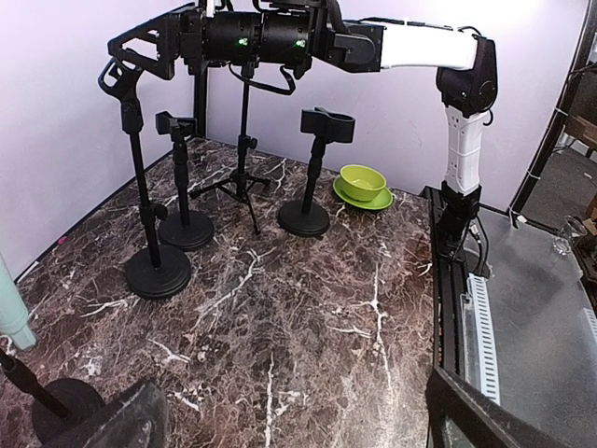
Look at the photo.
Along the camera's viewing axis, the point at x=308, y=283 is 538 mm out.
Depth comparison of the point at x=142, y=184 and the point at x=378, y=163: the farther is the point at x=378, y=163.
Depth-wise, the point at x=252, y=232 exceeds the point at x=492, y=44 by 271 mm.
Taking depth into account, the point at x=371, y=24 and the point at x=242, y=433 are 497 mm apart.
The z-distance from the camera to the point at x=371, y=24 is 300 mm.
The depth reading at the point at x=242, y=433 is 328 mm.
